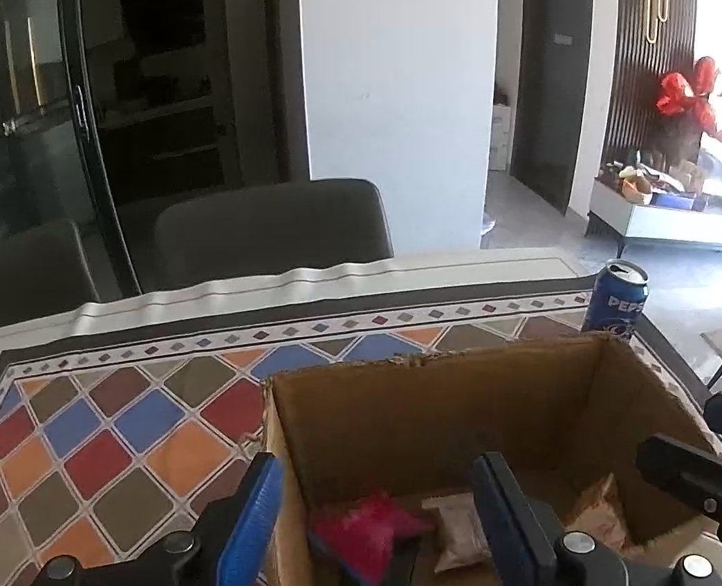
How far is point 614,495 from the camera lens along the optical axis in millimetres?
237

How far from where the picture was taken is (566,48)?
97.08 inches

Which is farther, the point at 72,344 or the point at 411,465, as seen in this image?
the point at 72,344

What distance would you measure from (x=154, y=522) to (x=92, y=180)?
4.518 feet

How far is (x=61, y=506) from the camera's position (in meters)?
0.299

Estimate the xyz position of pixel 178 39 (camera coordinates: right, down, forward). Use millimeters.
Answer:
(-1406, -2013, 2659)

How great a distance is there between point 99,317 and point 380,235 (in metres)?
0.460

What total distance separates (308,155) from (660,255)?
7.554ft

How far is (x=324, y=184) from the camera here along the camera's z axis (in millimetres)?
659

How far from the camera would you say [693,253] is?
7.628ft

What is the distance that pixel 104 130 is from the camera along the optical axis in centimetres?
272.2

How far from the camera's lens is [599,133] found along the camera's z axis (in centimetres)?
216.8

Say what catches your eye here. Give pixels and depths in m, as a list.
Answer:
- small beige packet [459,537]: 0.257 m
- blue Pepsi can [615,298]: 0.400 m
- pink snack packet [362,533]: 0.258 m
- open cardboard box [438,416]: 0.263 m
- golden biscuit bag [601,513]: 0.224 m

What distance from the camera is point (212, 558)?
0.064 metres

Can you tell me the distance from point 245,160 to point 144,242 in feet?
4.548

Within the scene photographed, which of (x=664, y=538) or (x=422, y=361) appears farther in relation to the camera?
(x=422, y=361)

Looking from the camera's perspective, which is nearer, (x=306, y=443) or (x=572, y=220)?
(x=306, y=443)

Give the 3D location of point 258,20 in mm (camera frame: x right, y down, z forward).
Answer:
(-331, -889, 1138)
